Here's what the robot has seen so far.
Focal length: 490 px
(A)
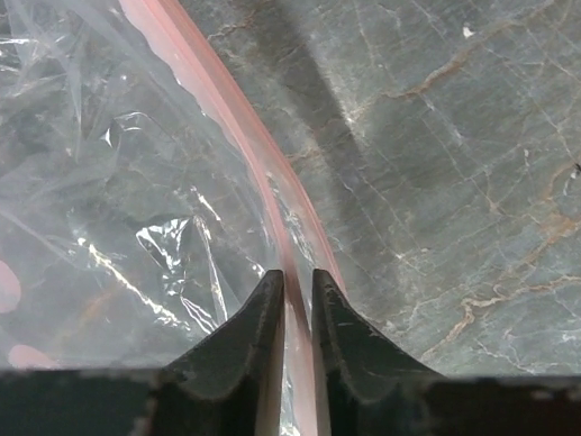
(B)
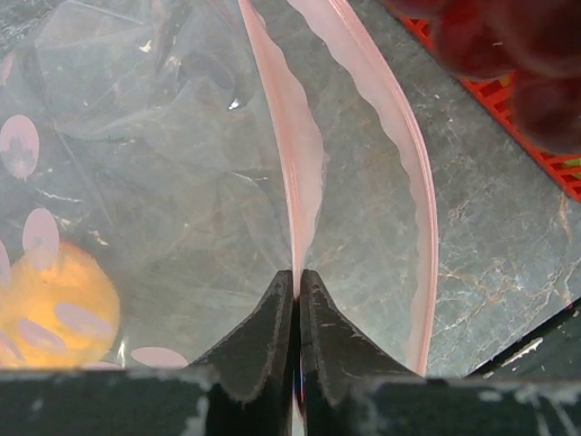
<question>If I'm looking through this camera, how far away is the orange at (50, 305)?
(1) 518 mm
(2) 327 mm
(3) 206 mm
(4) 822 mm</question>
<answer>(2)</answer>
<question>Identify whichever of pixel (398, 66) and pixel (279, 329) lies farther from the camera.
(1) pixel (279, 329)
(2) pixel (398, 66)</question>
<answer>(2)</answer>
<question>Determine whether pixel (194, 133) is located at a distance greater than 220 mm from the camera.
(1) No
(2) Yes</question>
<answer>(2)</answer>
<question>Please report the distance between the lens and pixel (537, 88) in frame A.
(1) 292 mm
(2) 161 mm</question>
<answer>(2)</answer>
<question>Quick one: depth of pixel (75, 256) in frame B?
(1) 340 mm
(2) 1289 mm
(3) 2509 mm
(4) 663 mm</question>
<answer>(1)</answer>
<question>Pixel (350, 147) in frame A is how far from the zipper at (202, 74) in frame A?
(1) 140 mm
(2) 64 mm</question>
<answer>(2)</answer>
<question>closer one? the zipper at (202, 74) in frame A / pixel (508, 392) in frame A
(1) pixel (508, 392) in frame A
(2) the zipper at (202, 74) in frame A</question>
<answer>(1)</answer>
